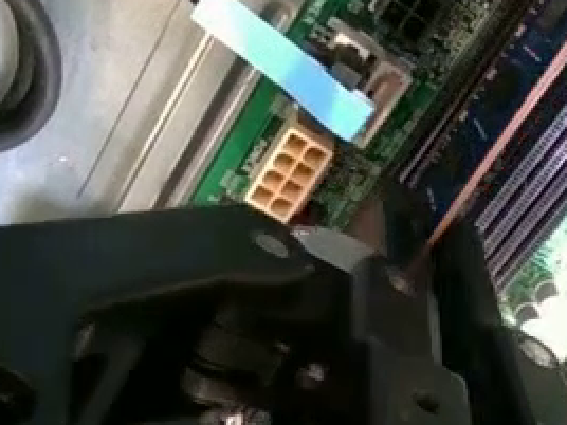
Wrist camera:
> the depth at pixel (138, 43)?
7.3 inches
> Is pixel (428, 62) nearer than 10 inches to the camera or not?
yes
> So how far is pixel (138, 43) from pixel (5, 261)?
4.2 inches
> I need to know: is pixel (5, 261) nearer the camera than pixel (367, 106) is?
yes
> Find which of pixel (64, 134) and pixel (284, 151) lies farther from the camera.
pixel (64, 134)
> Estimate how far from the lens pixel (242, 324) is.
4.2 inches
